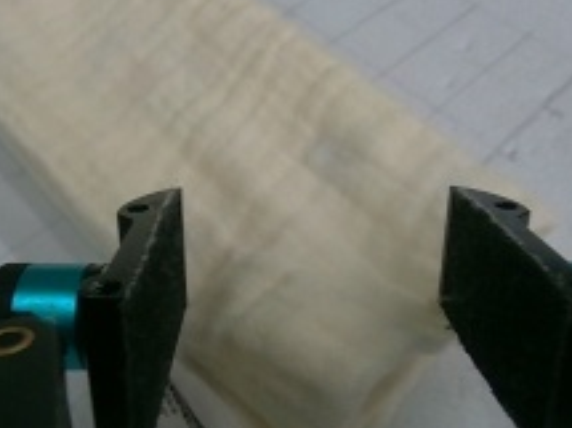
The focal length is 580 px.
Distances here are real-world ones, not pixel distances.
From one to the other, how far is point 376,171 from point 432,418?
50 mm

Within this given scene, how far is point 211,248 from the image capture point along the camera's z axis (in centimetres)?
10.8

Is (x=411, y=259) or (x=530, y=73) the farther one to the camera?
(x=530, y=73)

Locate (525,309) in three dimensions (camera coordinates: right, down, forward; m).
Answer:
(0.030, 0.012, 0.075)

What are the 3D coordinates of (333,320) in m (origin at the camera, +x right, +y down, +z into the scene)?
(0.008, 0.018, 0.097)

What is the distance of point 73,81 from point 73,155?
1.12 inches

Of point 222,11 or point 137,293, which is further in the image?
point 222,11

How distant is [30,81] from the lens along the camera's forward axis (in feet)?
0.508

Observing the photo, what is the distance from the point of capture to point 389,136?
0.407 ft

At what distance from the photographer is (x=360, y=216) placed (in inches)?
4.46

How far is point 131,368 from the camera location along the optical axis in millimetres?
67

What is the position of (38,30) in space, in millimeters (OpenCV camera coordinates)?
(-73, -54, 166)

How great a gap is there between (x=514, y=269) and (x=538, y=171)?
0.276 feet

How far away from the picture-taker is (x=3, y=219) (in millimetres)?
134

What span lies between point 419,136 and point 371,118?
11 mm

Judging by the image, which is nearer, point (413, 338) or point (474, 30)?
point (413, 338)

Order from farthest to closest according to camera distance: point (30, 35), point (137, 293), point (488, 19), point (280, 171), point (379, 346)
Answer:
point (488, 19), point (30, 35), point (280, 171), point (379, 346), point (137, 293)

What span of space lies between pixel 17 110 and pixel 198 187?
65 mm

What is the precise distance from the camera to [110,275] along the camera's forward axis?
7.0 cm

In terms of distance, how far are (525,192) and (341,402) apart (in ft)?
0.260

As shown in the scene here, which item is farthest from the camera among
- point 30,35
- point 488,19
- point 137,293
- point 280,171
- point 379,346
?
point 488,19

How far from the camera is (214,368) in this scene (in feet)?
0.310

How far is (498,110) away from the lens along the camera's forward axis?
0.540 feet
